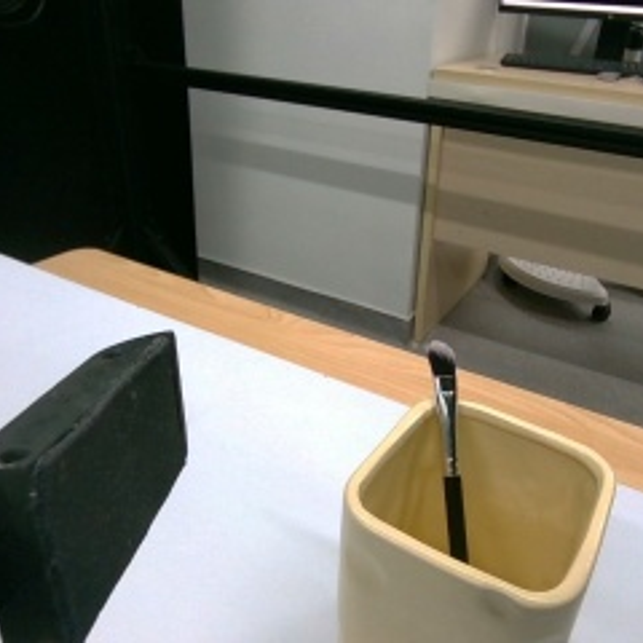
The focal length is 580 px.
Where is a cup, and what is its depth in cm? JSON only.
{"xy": [539, 483], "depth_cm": 23.2}
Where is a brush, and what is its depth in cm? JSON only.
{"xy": [440, 354], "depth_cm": 23.5}
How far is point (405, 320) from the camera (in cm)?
164.5
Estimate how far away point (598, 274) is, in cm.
137.9
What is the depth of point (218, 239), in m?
1.875
